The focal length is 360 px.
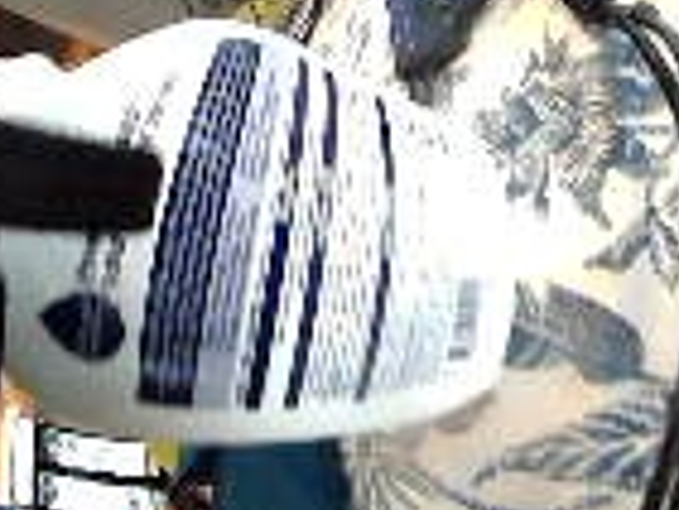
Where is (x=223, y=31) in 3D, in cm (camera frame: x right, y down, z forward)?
(-3.1, -5.1, 7.7)

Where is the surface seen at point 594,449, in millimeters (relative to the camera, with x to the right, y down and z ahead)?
(68, 61, 84)

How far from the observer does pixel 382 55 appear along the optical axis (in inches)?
8.75

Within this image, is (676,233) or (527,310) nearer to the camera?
(676,233)

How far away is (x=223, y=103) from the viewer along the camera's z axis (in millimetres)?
70

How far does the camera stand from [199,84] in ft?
0.226

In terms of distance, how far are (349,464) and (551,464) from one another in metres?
0.120

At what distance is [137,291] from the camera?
0.202ft

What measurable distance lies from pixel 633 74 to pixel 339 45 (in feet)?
0.902

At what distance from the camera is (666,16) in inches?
2.52

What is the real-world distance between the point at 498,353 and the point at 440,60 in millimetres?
141

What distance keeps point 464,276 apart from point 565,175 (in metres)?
0.049

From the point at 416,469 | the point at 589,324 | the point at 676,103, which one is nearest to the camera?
the point at 676,103

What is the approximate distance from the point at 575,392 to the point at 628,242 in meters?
0.047

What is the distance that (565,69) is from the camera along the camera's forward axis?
100 mm

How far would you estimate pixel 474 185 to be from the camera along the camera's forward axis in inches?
4.16

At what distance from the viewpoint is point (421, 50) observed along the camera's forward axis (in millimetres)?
159

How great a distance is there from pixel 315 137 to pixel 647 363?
10.2 cm

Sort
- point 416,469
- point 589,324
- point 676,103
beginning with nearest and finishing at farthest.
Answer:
point 676,103, point 589,324, point 416,469

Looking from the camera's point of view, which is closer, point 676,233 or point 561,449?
point 676,233

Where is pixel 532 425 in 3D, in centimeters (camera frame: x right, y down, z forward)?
(5.7, 5.8, 10.3)

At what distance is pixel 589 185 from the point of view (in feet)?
0.301
